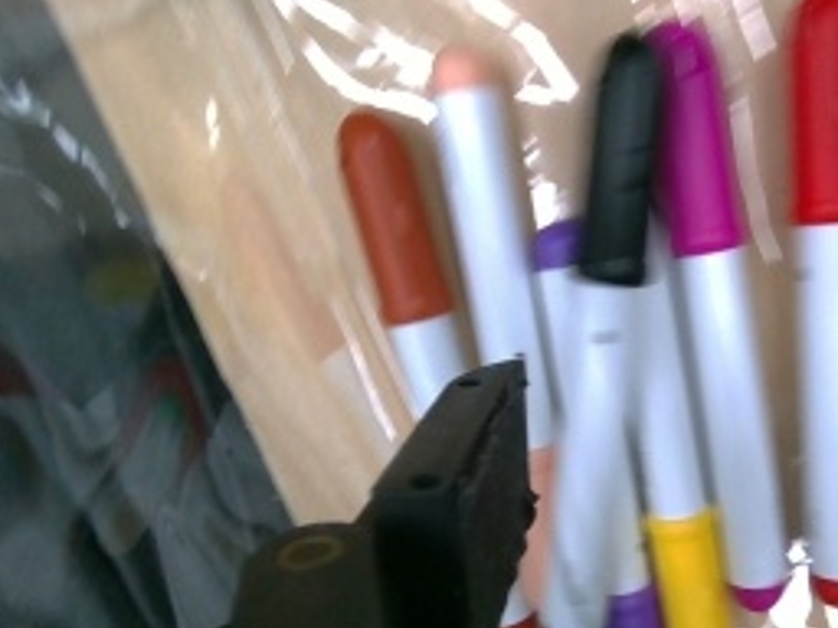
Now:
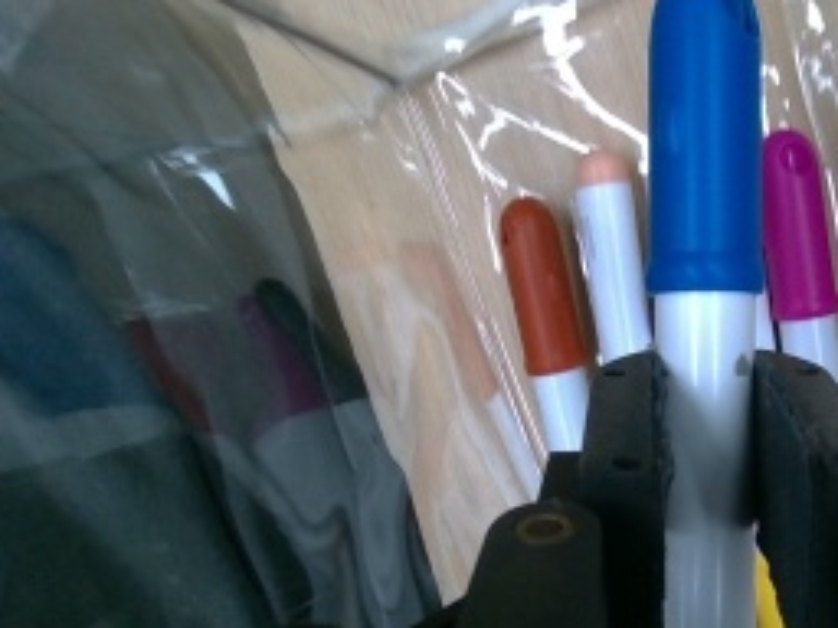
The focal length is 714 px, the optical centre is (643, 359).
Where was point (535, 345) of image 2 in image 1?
[388, 288]
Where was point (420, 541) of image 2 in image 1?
[284, 512]
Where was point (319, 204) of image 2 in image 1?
[122, 120]
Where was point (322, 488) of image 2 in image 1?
[172, 455]
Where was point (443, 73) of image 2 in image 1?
out of view
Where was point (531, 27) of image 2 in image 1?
out of view
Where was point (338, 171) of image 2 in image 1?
[142, 78]
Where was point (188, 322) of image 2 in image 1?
out of view
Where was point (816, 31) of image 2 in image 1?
out of view
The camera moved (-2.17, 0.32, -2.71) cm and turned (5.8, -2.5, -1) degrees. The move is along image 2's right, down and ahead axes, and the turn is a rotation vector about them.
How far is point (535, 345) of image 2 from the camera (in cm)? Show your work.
Match in image 1: (388, 288)
Lens distortion: small
Without the rotation = (388, 288) rotated by (-5.8, 2.5, 1) degrees = (424, 357)
Disparity in x = 424 - 535 = -111 px
Pixels from centre = 424 - 643 = -219 px
Depth = (focal length * move right - pixels from centre * move ahead) / disparity = (714 * (-2.17) - (-219) * (-2.71)) / (-111) = (-1549.38 - 593.49) / (-111) = -2142.87 / (-111) = 19.3 cm
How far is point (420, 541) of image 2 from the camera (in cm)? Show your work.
Match in image 1: (284, 512)
Lens distortion: small
Without the rotation = (284, 512) rotated by (-5.8, 2.5, 1) degrees = (310, 579)
Disparity in x = 310 - 420 = -110 px
Pixels from centre = 310 - 643 = -333 px
Depth = (focal length * move right - pixels from centre * move ahead) / disparity = (714 * (-2.17) - (-333) * (-2.71)) / (-110) = (-1549.38 - 902.43) / (-110) = -2451.81 / (-110) = 22.3 cm
